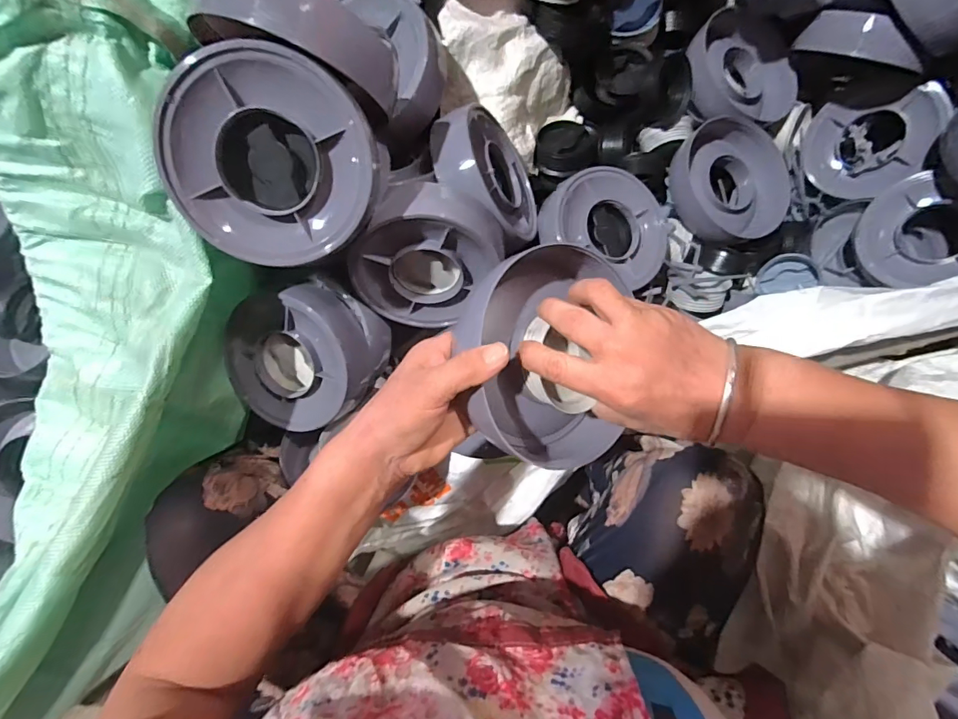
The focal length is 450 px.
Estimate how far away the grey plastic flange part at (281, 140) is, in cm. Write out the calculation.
Opposite edges: (155, 153), (381, 153)
Real span ≈ 17.8 cm
Span in pixels = 381 − 155 = 226 px
Distance from the camera = focal length × real span / span in pixels = 450 × 17.8 / 226 = 35.4 cm
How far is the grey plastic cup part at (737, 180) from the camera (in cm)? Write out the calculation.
Opposite edges: (729, 116), (729, 244)
Real span ≈ 16.9 cm
Span in pixels = 244 − 116 = 128 px
Distance from the camera = focal length × real span / span in pixels = 450 × 16.9 / 128 = 59.4 cm
